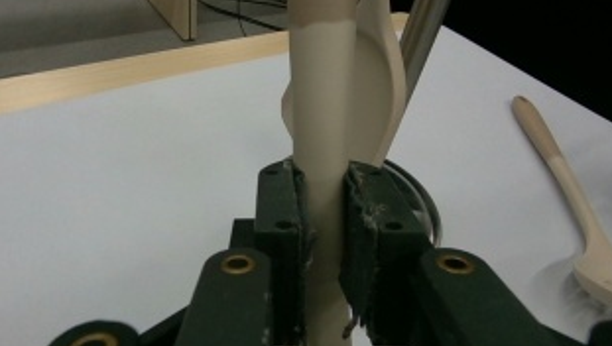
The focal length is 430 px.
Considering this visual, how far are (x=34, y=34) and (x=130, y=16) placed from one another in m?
0.400

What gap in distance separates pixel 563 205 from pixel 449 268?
1.311 feet

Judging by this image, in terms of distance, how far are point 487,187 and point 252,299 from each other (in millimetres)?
387

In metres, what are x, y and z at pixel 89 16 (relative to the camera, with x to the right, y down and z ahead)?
(-0.937, -0.677, 1.787)

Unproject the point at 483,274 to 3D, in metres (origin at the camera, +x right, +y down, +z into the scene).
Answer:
(0.028, 0.016, 0.070)

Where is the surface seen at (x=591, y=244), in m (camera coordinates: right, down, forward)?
(0.235, 0.059, 0.363)

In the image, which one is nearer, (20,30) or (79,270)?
(79,270)

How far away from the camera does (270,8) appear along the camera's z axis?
210.1 cm

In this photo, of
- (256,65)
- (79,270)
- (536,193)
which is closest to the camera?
(79,270)

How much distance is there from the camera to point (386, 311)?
81mm

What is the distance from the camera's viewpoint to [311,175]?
0.321ft

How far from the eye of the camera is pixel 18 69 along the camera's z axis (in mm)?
1440

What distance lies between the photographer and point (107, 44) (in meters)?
1.658

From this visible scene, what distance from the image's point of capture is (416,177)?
40.0cm

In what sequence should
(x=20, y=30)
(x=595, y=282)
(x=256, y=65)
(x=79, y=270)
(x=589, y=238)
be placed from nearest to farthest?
(x=79, y=270) < (x=595, y=282) < (x=589, y=238) < (x=256, y=65) < (x=20, y=30)

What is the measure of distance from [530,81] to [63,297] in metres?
0.595

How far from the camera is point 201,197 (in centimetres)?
33.7

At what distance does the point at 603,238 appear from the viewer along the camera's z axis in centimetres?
36.8

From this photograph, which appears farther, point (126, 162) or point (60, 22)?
point (60, 22)

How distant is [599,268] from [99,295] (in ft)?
1.209

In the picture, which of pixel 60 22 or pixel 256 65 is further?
pixel 60 22

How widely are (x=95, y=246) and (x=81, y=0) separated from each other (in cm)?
200.2

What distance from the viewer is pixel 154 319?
0.256 metres
